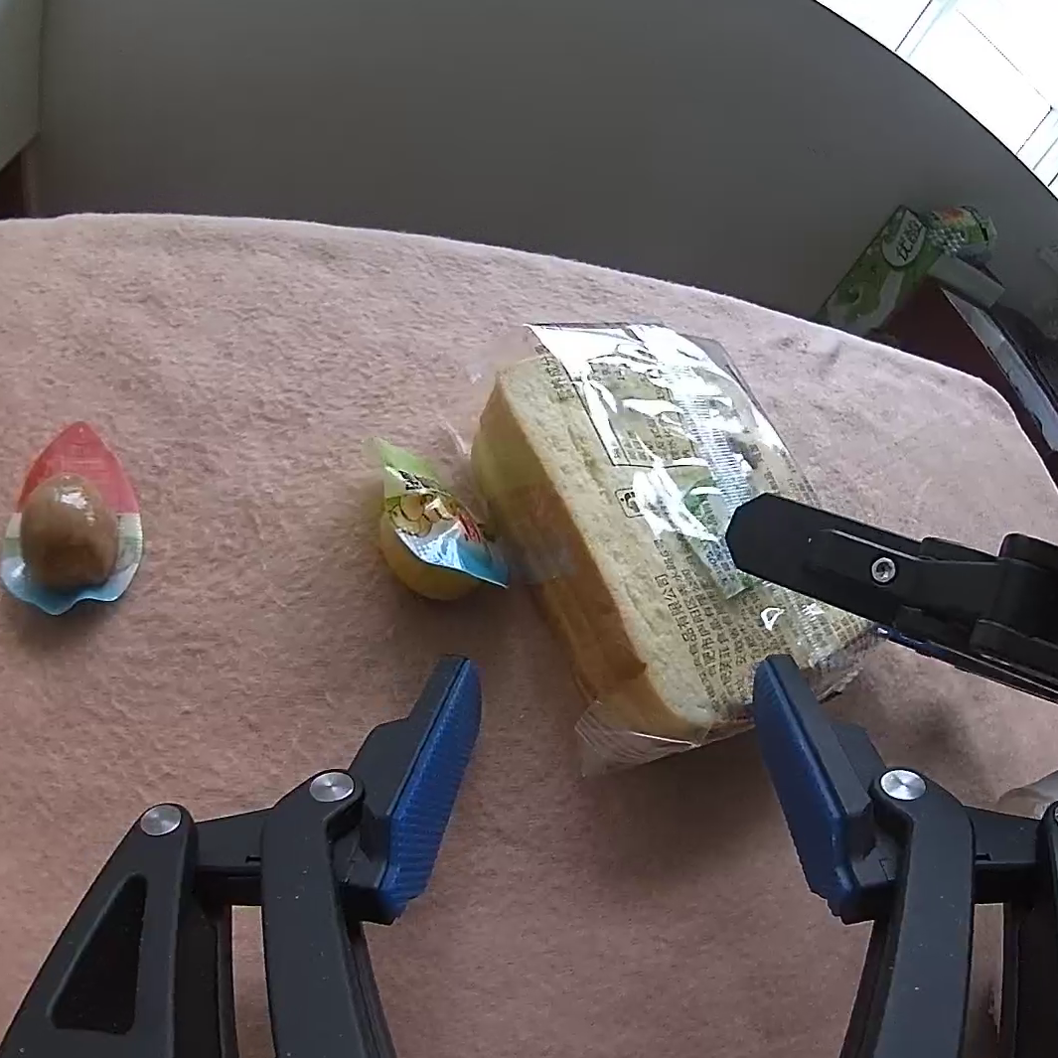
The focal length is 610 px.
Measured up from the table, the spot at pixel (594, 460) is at 3.4 cm.
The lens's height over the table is 13.0 cm.
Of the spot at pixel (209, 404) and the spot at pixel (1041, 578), the spot at pixel (1041, 578) is higher.
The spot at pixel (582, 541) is 3.0 cm above the table.
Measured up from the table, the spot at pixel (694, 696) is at 2.8 cm.
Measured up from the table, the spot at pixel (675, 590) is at 3.1 cm.
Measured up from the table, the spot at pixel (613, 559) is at 3.1 cm.
